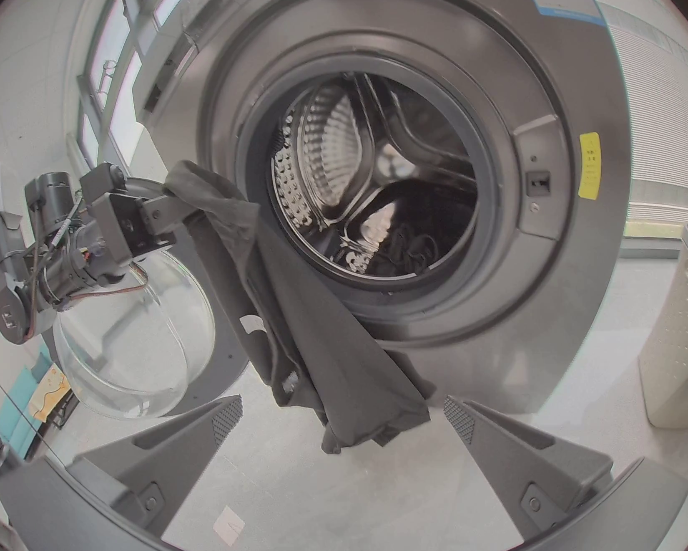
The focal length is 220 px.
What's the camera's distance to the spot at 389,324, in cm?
31.8cm
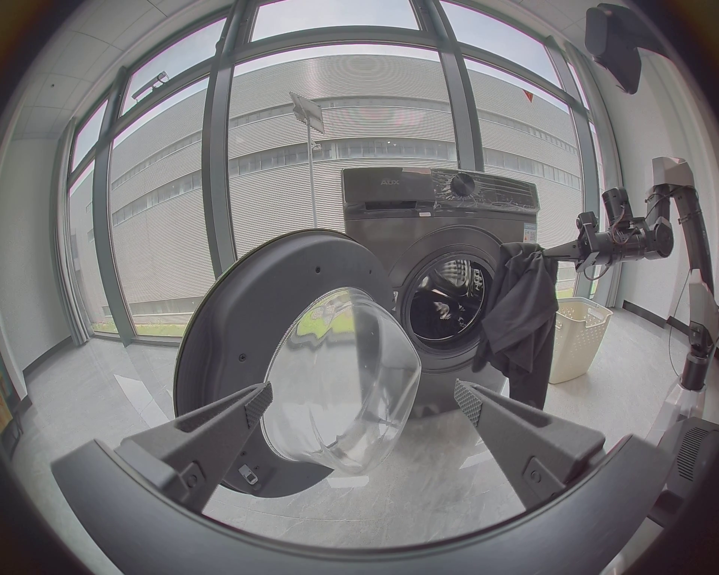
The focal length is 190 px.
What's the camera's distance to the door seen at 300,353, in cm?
21.5cm
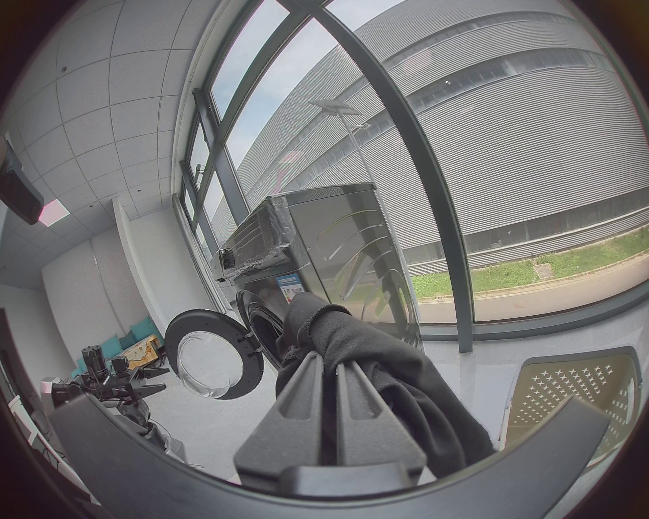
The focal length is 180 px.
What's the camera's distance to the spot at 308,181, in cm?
101.5cm
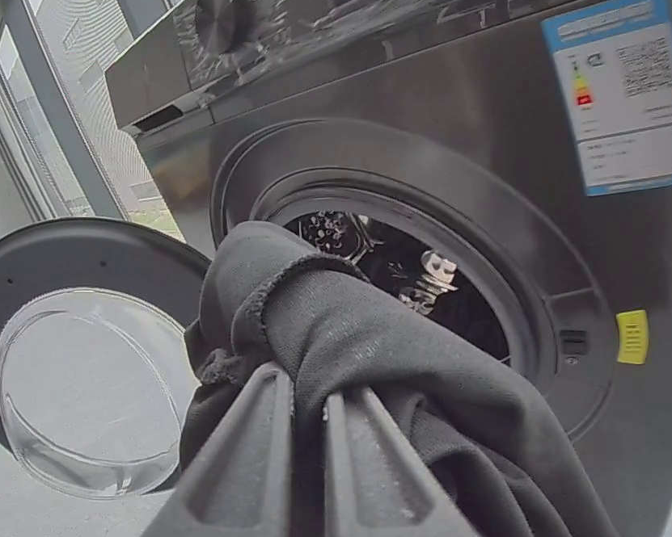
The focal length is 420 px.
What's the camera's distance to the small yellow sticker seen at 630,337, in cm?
28.5cm
